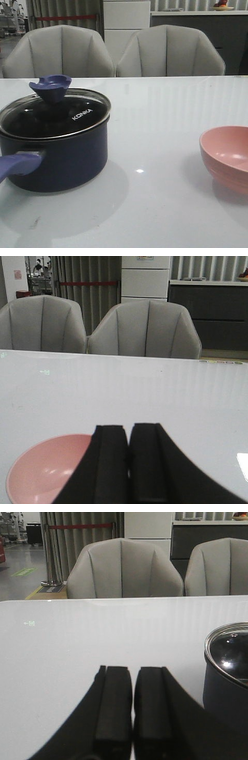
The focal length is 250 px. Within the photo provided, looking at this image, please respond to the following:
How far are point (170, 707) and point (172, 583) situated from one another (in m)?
0.996

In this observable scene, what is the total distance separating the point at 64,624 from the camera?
2.178 ft

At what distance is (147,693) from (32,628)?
1.960 feet

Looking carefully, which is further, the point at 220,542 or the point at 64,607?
the point at 220,542

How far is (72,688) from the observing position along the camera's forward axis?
425mm

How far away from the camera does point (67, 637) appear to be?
0.593m

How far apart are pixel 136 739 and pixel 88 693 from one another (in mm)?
23

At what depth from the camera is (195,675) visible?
0.446 m

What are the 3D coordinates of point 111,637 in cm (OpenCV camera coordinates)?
(-2.9, 0.4, 58.9)

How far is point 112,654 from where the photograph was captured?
1.703 ft

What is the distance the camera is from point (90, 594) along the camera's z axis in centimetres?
106.0

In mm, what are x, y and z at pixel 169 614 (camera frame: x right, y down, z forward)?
(131, -61, 720)

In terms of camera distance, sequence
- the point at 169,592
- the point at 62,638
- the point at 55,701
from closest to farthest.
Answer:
the point at 55,701 < the point at 62,638 < the point at 169,592

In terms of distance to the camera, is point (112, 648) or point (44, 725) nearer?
point (44, 725)

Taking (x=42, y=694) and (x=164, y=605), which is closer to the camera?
(x=42, y=694)

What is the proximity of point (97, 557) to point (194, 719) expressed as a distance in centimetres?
106.5

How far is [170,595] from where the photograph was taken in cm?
104.8

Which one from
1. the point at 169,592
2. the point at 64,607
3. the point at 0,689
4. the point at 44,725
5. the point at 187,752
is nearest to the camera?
the point at 187,752

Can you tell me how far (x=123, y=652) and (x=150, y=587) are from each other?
0.628m

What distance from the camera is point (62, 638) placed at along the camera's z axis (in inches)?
23.14

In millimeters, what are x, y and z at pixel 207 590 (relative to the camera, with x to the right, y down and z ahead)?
(376, -205, 1117)

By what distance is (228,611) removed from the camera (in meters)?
0.734

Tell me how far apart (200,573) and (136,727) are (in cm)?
108.7
